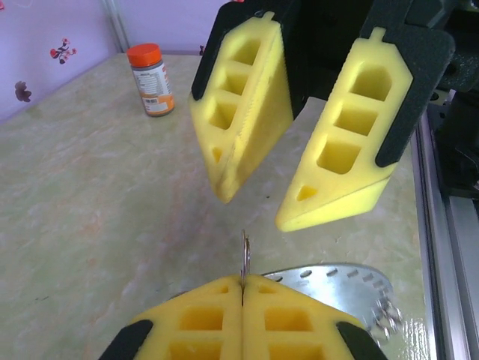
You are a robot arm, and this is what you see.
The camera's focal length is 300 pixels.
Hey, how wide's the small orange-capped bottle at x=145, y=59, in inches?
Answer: About 2.0 in
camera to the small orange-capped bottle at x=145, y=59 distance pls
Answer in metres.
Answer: About 0.451 m
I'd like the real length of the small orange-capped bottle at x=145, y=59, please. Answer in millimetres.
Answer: About 114 mm
